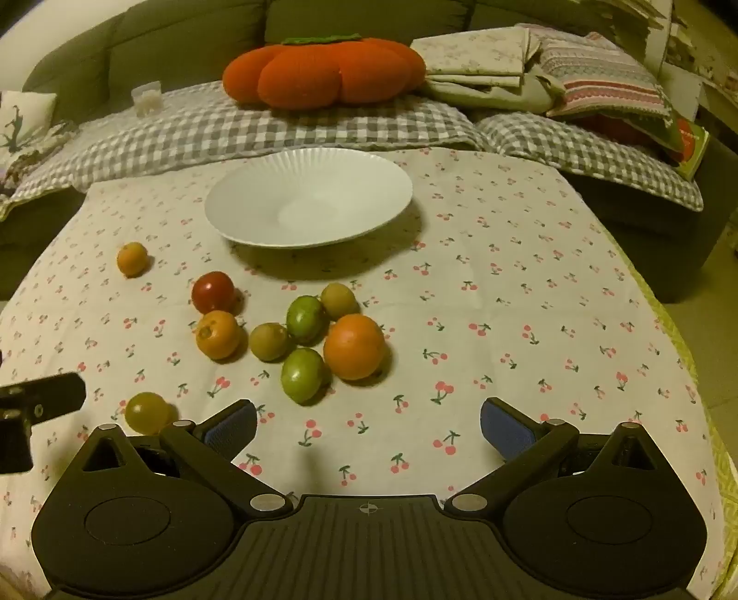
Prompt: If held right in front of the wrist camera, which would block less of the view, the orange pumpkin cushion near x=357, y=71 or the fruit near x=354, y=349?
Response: the fruit

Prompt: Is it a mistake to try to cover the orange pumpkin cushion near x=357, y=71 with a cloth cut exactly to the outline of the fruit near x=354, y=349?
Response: yes

